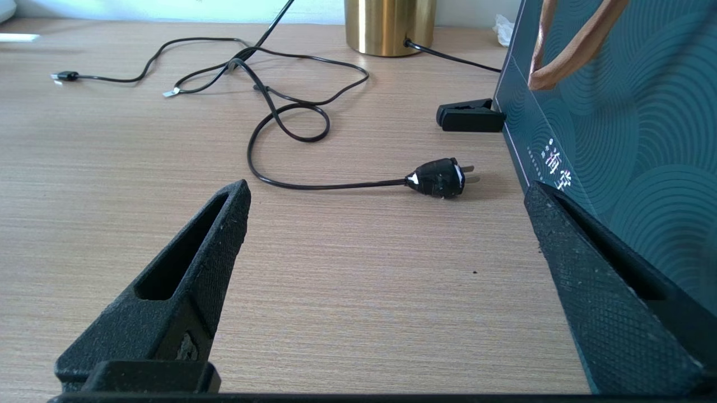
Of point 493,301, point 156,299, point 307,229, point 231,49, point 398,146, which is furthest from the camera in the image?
point 231,49

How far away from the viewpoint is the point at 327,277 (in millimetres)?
234

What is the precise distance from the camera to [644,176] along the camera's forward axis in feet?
0.520

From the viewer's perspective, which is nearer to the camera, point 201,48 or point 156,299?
point 156,299

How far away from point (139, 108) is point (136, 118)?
20 millimetres

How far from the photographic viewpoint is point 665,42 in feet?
0.492

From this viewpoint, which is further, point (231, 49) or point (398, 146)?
point (231, 49)

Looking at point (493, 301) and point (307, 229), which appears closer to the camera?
point (493, 301)

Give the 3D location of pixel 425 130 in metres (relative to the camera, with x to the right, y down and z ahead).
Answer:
(0.063, -0.070, 0.357)

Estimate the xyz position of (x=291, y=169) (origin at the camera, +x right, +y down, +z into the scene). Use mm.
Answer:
(-61, -28, 315)

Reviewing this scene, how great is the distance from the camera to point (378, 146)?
0.340 metres

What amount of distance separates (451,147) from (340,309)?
19.1 cm

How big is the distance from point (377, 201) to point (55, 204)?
25.6 cm

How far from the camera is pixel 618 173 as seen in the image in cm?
17.5

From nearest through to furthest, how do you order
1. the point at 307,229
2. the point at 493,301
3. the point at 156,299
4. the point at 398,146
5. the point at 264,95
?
the point at 156,299, the point at 493,301, the point at 307,229, the point at 398,146, the point at 264,95

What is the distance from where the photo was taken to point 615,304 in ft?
0.258

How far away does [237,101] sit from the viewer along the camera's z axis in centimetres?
39.6

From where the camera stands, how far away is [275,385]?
0.618 feet

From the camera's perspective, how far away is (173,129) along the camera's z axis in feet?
1.177

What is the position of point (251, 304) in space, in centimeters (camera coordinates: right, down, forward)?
(-6.7, 6.2, 22.1)

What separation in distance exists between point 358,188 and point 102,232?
0.634 ft

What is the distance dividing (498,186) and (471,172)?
2.5 cm

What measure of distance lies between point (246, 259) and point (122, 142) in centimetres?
20.3
